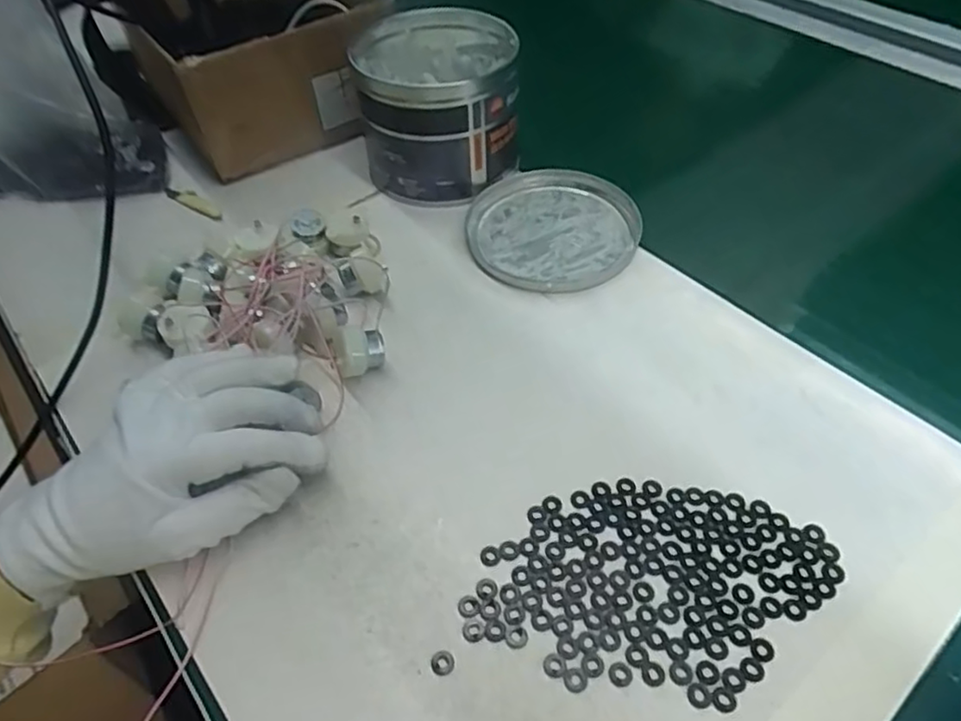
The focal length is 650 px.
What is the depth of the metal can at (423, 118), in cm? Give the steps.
Opposite edges: (433, 7), (433, 205)
Real size ≈ 16.4 cm
Size in the image = 205 - 7 = 198 px
Depth = focal length × real size / size in the image = 650 × 16.4 / 198 = 53.8 cm
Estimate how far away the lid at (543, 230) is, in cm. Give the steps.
Opposite edges: (465, 230), (642, 230)
Real size ≈ 13.9 cm
Size in the image = 642 - 465 = 177 px
Depth = focal length × real size / size in the image = 650 × 13.9 / 177 = 51.0 cm
